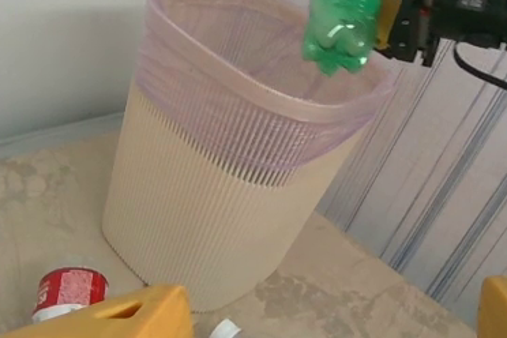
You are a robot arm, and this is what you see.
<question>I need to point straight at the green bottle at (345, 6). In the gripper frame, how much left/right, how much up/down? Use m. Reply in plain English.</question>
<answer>To line the gripper up with the green bottle at (345, 6) in its own frame, it should move 0.013m right and 0.045m down.</answer>
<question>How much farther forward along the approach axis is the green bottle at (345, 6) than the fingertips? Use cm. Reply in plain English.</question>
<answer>Along the tool axis, the green bottle at (345, 6) sits beyond the tool tip by 36.3cm.</answer>
